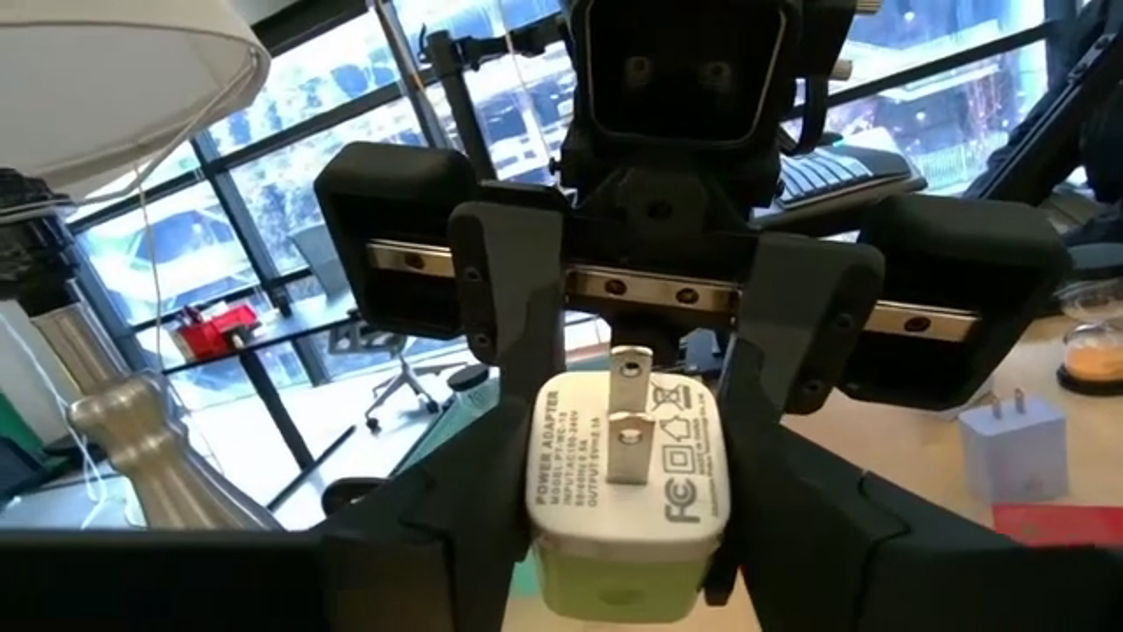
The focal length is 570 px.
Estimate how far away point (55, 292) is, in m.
0.25
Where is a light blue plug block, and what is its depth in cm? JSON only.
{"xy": [1015, 446], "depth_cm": 32.7}
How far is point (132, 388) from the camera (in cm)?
26.2
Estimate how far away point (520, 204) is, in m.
0.16
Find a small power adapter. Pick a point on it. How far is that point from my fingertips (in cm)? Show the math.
Where the fingertips would meet: pixel (619, 421), depth ~ 11.0 cm
Small power adapter: pixel (625, 453), depth ~ 8.9 cm
Ahead = object depth - fingertip depth = 8.9 - 11.0 = -2.1 cm
Right of the fingertips ~ -0.1 cm
Down from the fingertips ~ 0.1 cm
Total distance = sqrt(ahead**2 + right**2 + down**2) = sqrt((-2.1)**2 + (-0.1)**2 + 0.1**2) = 2.1 cm
